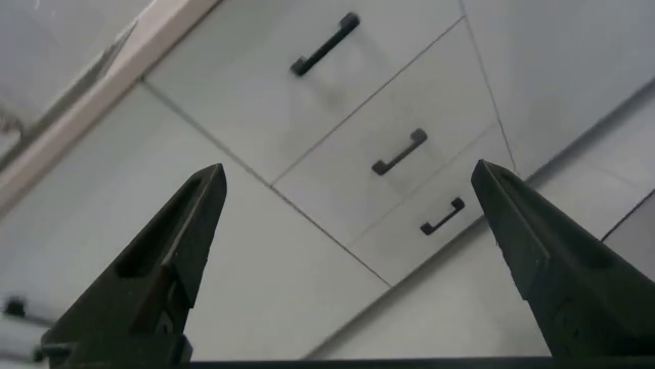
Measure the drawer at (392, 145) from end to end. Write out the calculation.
True size: about 36.5 cm
Endpoints: (311, 217), (480, 69)
Size in the image = sqrt((480 - 311)^2 + (217 - 69)^2) = 225 px
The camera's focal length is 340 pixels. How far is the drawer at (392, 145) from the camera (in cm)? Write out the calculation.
Depth = focal length * true size / size in the image = 340 * 36.5 / 225 = 55.2 cm
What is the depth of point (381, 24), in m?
0.44
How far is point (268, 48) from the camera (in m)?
0.40
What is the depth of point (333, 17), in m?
0.41
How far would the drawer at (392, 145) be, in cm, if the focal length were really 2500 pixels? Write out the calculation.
Depth = focal length * true size / size in the image = 2500 * 36.5 / 225 = 405.6 cm
